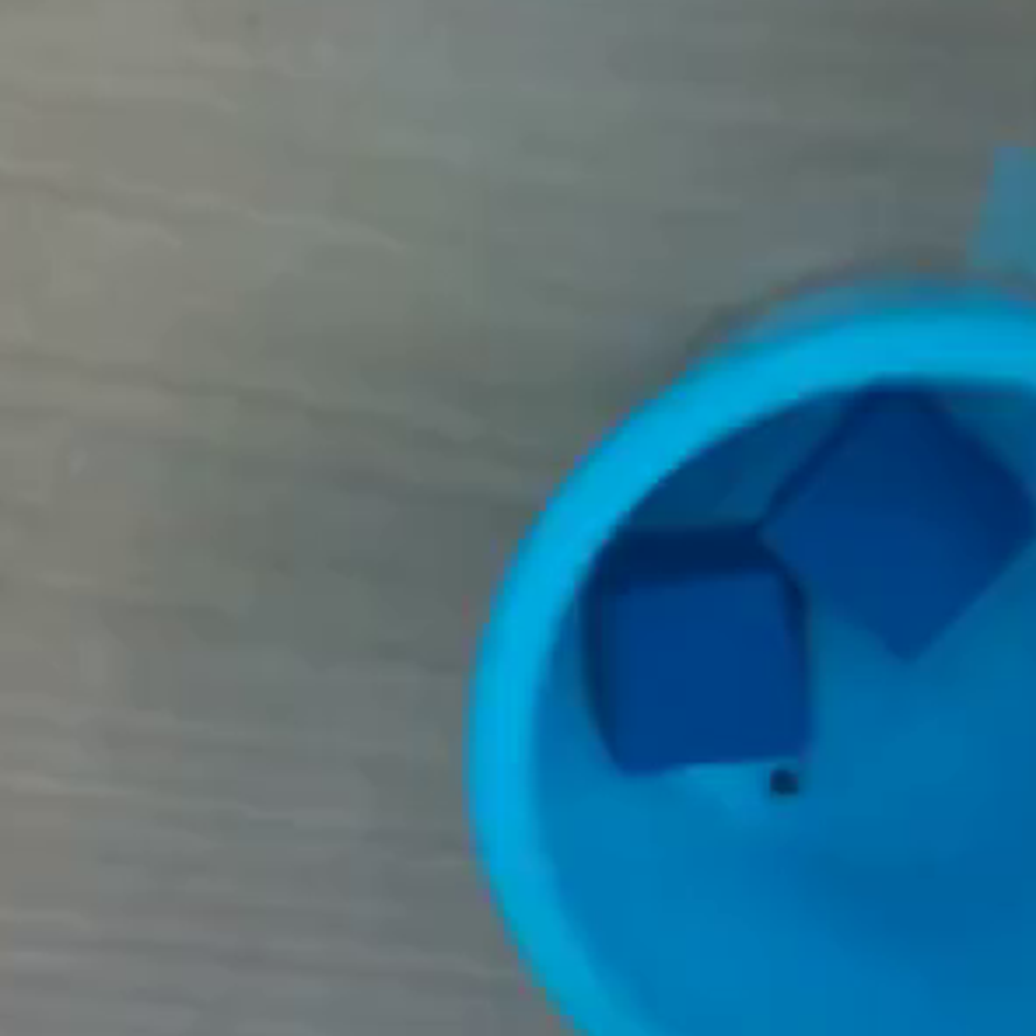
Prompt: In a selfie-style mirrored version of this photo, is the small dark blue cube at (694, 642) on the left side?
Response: Yes

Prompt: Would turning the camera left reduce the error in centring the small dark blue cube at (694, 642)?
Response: No

